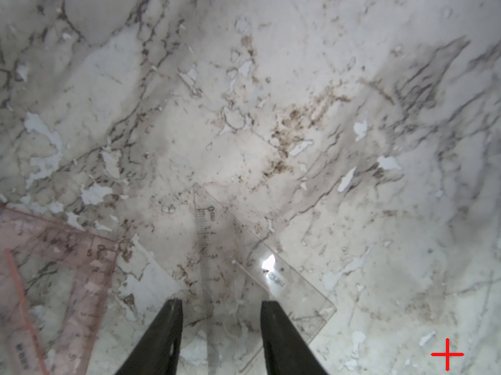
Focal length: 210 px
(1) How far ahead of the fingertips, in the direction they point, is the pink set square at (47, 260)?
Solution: approx. 1.0 centimetres
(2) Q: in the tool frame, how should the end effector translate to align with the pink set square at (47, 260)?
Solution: 7.8 centimetres left and 1.9 centimetres up
